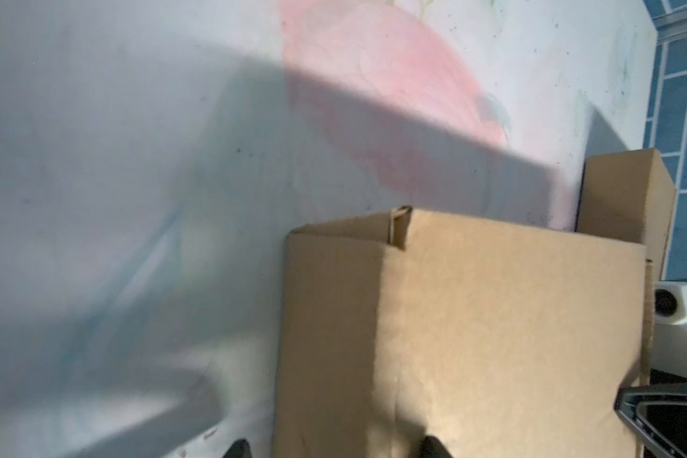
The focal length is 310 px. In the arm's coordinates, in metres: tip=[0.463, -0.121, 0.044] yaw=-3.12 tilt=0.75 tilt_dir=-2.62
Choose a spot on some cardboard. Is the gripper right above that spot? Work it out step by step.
Cardboard: at (626, 206)
Going straight down, the gripper lands at: (329, 453)
Gap right in the picture ≈ 0.370 m
Gap up in the picture ≈ 0.081 m
Picture right, in the arm's axes = (cos(yaw), sin(yaw)) = (cos(-3.12), sin(-3.12)) = (-1.000, -0.022)
Picture up, in the arm's axes = (-sin(yaw), cos(yaw)) = (0.022, -1.000)
Move = gap right · picture right + gap up · picture up = 0.370 · (-1.000, -0.022) + 0.081 · (0.022, -1.000) = (-0.368, -0.089) m
Target = tip + move = (0.463, -0.121) + (-0.368, -0.089) = (0.095, -0.210) m
Length of the move = √((-0.368)² + (-0.089)²) = 0.379 m
Lined up (within 0.02 m)? 0.379 ≥ 0.02, so no
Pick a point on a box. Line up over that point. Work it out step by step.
Box: at (467, 330)
Going straight down, the gripper lands at: (329, 453)
Gap right in the picture ≈ 0.048 m
Gap up in the picture ≈ 0.029 m
Picture right, in the arm's axes = (cos(yaw), sin(yaw)) = (cos(-3.12), sin(-3.12)) = (-1.000, -0.022)
Picture up, in the arm's axes = (-sin(yaw), cos(yaw)) = (0.022, -1.000)
Move = gap right · picture right + gap up · picture up = 0.048 · (-1.000, -0.022) + 0.029 · (0.022, -1.000) = (-0.047, -0.030) m
Target = tip + move = (0.463, -0.121) + (-0.047, -0.030) = (0.416, -0.151) m
Length of the move = √((-0.047)² + (-0.030)²) = 0.056 m
Lined up already (within 0.02 m)? 0.056 ≥ 0.02, so no
